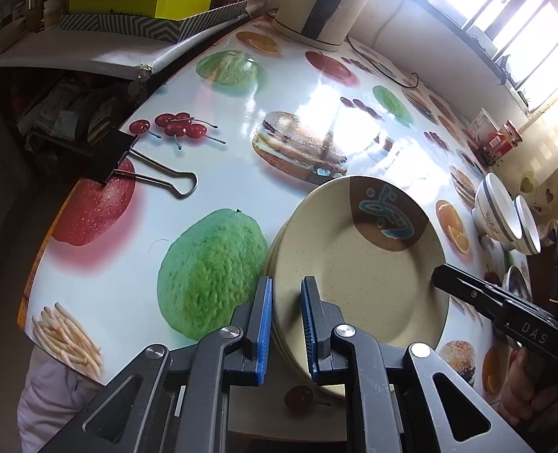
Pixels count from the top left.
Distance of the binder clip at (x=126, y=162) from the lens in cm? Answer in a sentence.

It's 15.7 centimeters away.

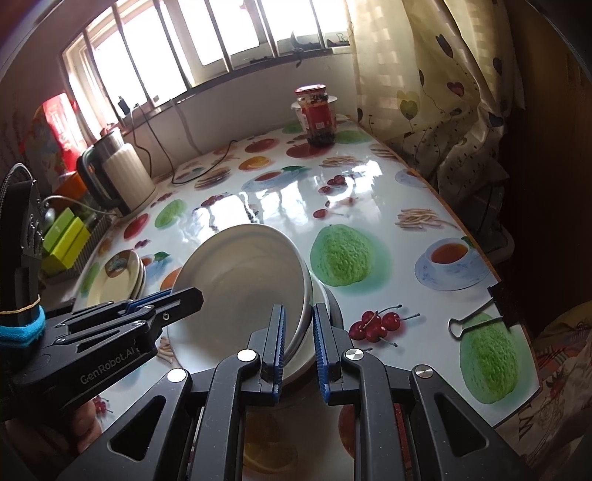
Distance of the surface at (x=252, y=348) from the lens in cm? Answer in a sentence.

It's 8.4 centimeters away.

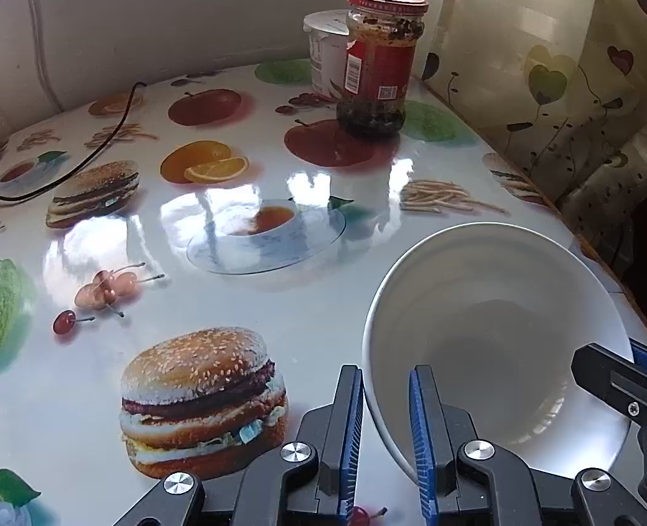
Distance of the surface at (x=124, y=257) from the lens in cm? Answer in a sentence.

It's 24.4 centimeters away.

